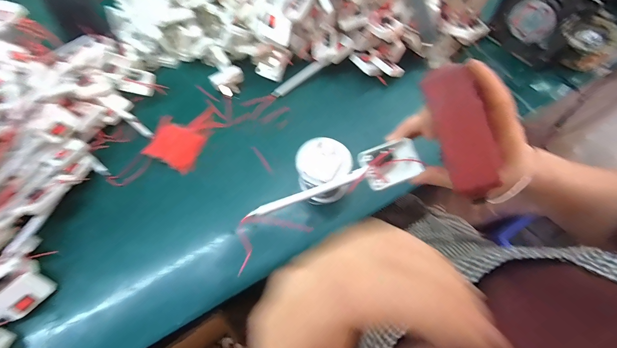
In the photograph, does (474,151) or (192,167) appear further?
(192,167)

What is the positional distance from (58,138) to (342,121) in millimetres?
427

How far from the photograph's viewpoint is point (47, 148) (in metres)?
0.391

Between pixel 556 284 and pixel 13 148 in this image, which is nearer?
pixel 556 284

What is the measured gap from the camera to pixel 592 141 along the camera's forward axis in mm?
646

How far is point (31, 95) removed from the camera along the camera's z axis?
39.5 cm

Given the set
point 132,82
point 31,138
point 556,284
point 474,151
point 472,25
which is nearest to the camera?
point 474,151

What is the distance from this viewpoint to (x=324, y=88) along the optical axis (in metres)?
0.480

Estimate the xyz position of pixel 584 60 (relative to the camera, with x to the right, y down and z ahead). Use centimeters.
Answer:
(44.8, -18.3, 44.7)

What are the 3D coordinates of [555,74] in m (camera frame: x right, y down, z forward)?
(0.419, -0.169, 0.468)

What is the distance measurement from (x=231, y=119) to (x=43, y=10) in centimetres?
37.8

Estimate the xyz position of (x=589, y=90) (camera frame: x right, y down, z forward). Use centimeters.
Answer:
(61.5, -18.3, 60.2)

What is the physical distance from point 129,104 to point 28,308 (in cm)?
30.8

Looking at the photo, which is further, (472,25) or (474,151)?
(472,25)

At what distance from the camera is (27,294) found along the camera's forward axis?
342 mm

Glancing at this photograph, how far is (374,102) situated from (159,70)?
1.292ft

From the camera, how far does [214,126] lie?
448mm

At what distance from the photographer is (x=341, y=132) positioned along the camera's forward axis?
495mm

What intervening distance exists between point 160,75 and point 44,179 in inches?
9.59

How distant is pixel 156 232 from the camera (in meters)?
0.433

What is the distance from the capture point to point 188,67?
52.2 centimetres

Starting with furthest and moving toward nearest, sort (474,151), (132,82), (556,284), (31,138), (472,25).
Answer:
(472,25) → (132,82) → (31,138) → (556,284) → (474,151)

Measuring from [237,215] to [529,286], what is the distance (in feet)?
1.265
